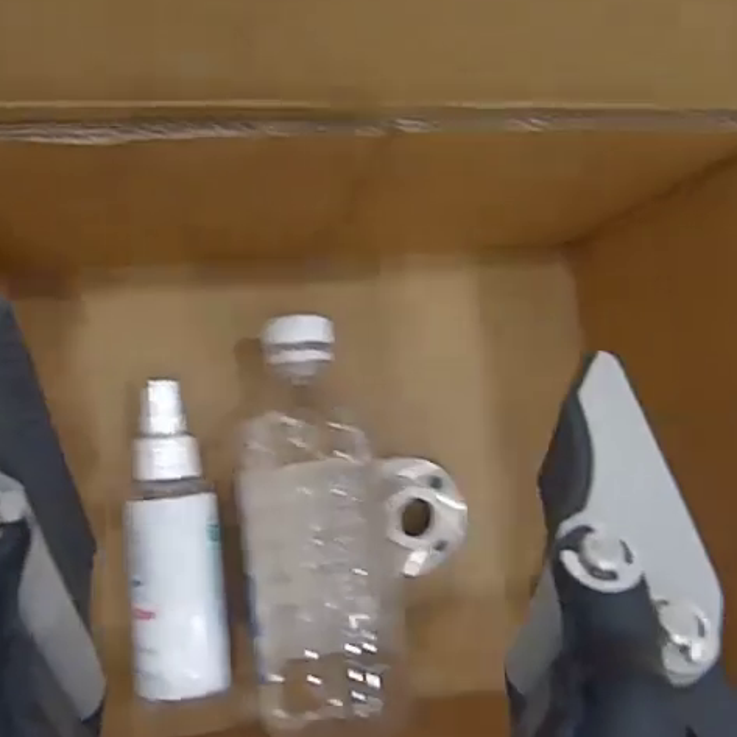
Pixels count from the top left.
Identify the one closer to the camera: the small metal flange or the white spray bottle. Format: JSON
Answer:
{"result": "white spray bottle"}
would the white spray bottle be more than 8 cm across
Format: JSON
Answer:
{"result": false}
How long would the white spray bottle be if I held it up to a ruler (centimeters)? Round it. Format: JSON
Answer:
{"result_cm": 13}
